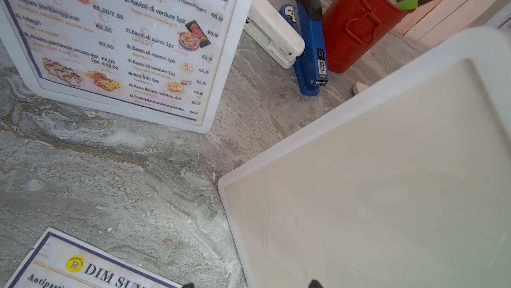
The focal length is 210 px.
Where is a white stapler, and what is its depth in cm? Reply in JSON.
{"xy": [267, 28], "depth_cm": 29.2}
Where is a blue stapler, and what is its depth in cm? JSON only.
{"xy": [304, 15], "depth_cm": 30.7}
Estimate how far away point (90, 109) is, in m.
0.21
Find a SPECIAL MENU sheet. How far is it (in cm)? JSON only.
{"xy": [123, 36], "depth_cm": 16.1}
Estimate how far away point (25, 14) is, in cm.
14.6
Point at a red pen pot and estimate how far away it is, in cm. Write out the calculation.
Pixel: (361, 17)
Edges: (332, 2), (372, 45)
Apparent size = sqrt((372 - 332)^2 + (45 - 2)^2) = 59 px
True size: about 8.1 cm
Depth = focal length * true size / apparent size = 210 * 8.1 / 59 = 28.8 cm
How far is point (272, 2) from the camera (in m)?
0.35
